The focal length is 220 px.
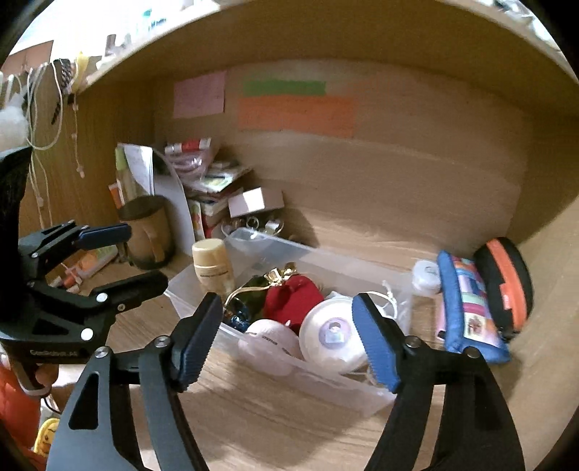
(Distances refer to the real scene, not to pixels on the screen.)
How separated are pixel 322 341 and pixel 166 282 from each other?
13.5 centimetres

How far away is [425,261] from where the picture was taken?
13.76 inches

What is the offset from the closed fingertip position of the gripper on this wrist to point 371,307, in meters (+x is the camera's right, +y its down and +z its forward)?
(0.039, -0.006, -0.034)

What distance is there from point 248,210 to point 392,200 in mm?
240

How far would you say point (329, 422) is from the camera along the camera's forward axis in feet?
0.556

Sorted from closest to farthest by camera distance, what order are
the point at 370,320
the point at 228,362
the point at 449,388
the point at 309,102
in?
the point at 449,388
the point at 370,320
the point at 228,362
the point at 309,102

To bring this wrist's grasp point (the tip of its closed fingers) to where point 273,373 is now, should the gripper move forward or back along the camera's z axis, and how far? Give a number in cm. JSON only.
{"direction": "forward", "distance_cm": 7.7}

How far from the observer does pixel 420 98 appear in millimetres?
234

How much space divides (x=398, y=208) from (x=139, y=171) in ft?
1.424

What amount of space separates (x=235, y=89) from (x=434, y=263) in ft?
1.589

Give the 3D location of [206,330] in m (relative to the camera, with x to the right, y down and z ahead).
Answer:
(-0.034, 0.038, 0.085)

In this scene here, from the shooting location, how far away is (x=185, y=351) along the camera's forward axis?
0.215ft

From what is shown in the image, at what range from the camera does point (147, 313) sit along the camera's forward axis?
277 millimetres

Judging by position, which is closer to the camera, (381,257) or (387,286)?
(387,286)

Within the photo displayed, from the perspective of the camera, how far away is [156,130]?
0.443 meters

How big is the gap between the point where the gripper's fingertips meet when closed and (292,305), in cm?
14.4

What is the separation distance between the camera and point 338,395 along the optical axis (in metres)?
0.174

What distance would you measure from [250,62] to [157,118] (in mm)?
287

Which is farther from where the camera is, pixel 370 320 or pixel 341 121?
pixel 341 121

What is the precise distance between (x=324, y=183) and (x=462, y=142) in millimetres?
250

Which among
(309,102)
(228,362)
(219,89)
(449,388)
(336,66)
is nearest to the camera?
(449,388)

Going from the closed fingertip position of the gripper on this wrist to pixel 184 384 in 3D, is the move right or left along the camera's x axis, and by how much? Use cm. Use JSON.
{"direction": "left", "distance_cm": 3.5}

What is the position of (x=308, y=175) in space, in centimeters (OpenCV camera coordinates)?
(4.0, -11.4, 37.4)

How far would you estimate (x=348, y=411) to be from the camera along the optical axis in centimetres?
17.9

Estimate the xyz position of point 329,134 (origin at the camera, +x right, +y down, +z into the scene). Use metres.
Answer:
(0.070, -0.171, 0.324)

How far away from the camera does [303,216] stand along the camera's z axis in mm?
417

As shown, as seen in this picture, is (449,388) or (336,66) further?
(336,66)
